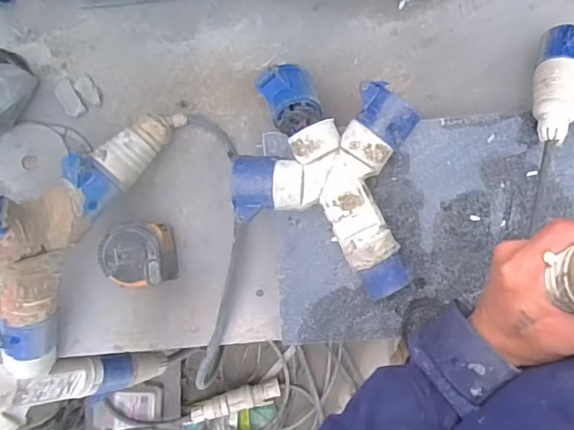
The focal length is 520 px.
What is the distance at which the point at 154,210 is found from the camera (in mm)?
592

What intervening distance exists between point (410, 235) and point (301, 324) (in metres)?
0.144

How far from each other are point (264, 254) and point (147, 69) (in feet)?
0.770

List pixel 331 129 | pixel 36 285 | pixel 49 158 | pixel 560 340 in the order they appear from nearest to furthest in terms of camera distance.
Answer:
1. pixel 560 340
2. pixel 331 129
3. pixel 36 285
4. pixel 49 158

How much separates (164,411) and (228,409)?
0.160 meters

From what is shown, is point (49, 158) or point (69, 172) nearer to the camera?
point (69, 172)

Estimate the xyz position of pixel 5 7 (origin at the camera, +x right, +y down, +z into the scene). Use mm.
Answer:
(-291, -219, 576)

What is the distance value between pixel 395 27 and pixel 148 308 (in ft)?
1.327

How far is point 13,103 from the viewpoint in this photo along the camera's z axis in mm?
546

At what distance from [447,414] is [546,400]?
7.5cm

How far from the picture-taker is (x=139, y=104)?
22.81 inches

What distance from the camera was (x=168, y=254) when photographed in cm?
57.3

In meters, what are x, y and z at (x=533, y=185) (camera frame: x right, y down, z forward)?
(0.246, -0.029, 0.489)

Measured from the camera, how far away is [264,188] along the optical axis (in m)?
0.487

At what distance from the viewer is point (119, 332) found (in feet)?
2.001

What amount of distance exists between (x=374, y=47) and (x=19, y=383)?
510mm

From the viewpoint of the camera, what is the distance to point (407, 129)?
469 millimetres

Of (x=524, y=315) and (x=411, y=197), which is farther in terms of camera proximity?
(x=411, y=197)

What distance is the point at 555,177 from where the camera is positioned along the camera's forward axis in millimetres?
486

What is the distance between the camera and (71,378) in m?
0.641

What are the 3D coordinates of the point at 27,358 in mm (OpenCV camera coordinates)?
(-263, 146, 583)

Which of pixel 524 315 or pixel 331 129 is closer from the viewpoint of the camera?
pixel 524 315

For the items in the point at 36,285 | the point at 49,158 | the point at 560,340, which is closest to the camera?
the point at 560,340
